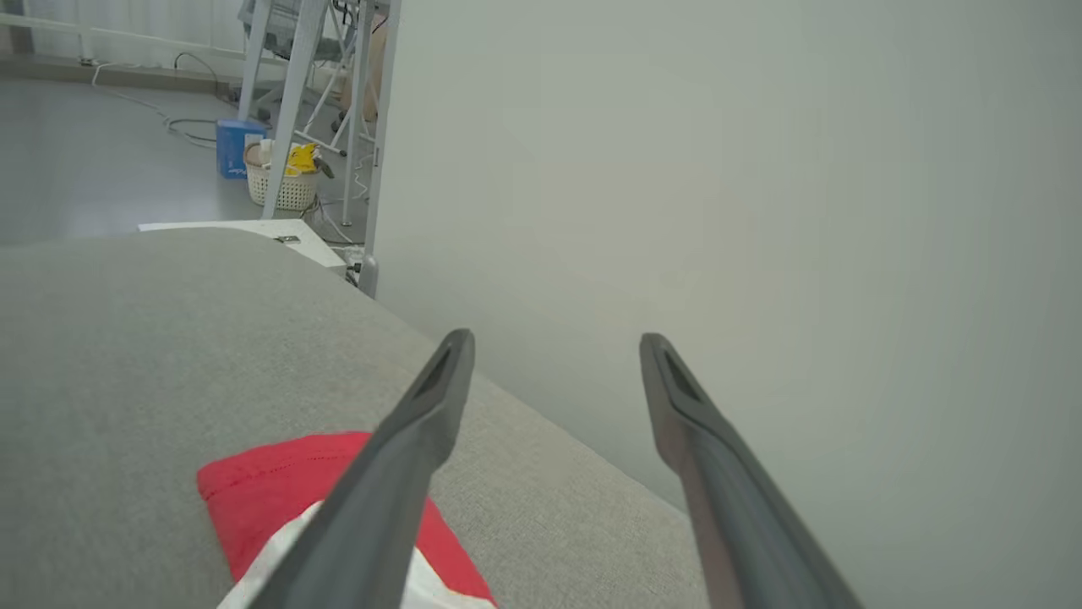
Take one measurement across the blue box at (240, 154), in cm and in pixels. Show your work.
Real size ≈ 21.0 cm
Edges: (240, 121), (240, 178)
Size in pixels = 178 − 121 = 57 px
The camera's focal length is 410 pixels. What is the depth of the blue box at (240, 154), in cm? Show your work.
Distance from the camera = focal length × real size / size in pixels = 410 × 21.0 / 57 = 151.1 cm
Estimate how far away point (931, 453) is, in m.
0.399
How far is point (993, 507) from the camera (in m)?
0.380
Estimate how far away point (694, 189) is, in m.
0.458
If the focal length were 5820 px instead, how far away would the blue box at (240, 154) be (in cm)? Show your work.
Distance from the camera = focal length × real size / size in pixels = 5820 × 21.0 / 57 = 2144.2 cm
